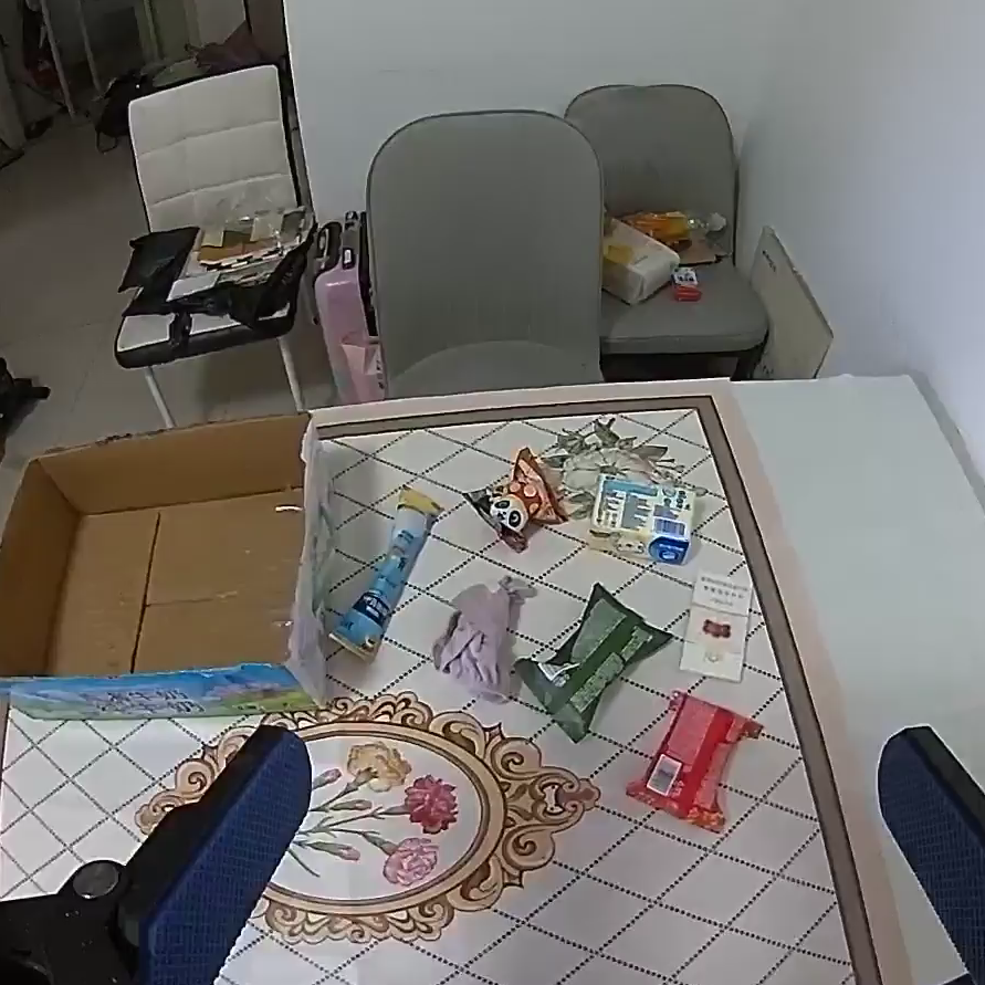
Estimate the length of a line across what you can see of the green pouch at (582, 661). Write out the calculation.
Physical span ≈ 11.2 cm
Edge pixels: (542, 707), (629, 610)
Apparent span = sqrt((629 - 542)^2 + (707 - 610)^2) = 130 px
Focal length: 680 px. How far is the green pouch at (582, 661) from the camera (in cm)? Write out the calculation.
Distance = focal length * physical span / apparent span = 680 * 11.2 / 130 = 58.6 cm
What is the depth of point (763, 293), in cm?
132.9
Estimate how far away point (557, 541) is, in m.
0.65
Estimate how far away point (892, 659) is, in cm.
61.0
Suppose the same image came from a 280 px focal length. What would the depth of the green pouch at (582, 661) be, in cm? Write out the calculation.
Distance = focal length * physical span / apparent span = 280 * 11.2 / 130 = 24.1 cm
